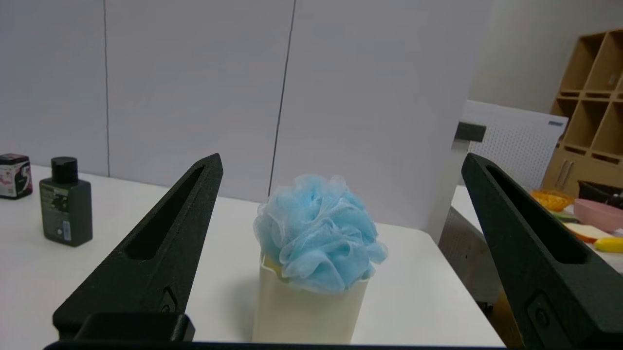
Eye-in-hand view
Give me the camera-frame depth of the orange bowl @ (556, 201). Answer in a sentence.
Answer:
The orange bowl @ (556, 201) appears at a camera distance of 1180 millimetres.
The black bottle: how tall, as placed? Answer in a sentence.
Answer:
In this pose, the height of the black bottle is 132 millimetres.
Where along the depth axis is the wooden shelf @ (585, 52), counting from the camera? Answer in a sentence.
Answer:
Along the camera's viewing axis, the wooden shelf @ (585, 52) is 2564 millimetres out.
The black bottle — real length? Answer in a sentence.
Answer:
The true length of the black bottle, not its pixel size, is 138 millimetres.
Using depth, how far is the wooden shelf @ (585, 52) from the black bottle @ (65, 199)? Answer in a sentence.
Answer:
The estimated distance from the black bottle @ (65, 199) to the wooden shelf @ (585, 52) is 3501 millimetres.
